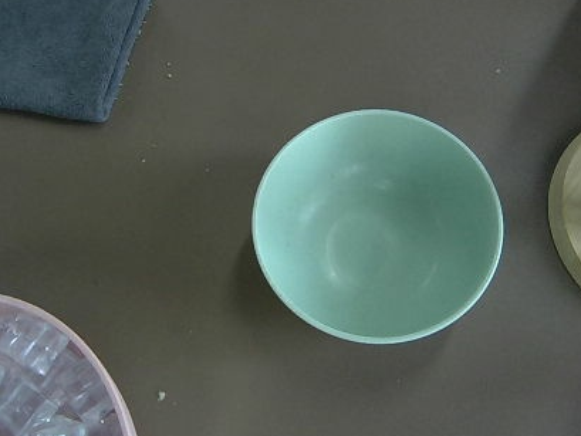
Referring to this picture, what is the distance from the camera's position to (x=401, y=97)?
449 millimetres

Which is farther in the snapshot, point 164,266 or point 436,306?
point 164,266

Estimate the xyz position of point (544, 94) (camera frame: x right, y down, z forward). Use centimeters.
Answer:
(16.7, -8.2, 44.0)

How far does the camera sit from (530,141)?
16.97 inches

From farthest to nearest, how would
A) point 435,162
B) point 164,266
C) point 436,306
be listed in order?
1. point 164,266
2. point 435,162
3. point 436,306

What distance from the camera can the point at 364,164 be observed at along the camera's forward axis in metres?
0.40

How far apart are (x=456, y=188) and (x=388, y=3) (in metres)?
0.17

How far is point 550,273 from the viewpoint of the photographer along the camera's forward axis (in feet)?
1.32

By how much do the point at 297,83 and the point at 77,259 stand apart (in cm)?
19.3

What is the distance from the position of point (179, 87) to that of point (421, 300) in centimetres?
22.6

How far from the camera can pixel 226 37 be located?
1.561 feet

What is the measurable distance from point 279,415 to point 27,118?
276mm

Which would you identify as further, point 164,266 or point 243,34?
point 243,34

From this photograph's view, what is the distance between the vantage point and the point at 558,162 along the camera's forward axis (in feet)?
1.38

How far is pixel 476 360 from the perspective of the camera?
1.281 feet

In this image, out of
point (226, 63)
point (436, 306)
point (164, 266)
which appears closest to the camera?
point (436, 306)

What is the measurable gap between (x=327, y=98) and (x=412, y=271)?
0.14m

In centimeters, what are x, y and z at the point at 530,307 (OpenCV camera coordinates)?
(14.1, 5.2, 39.8)

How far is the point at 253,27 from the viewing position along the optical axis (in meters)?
0.48

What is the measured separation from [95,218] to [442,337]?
0.24m

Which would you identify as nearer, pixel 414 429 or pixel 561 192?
pixel 414 429

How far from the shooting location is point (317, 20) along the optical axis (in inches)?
18.66

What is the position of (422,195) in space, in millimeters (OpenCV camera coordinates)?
(79, -14, 399)
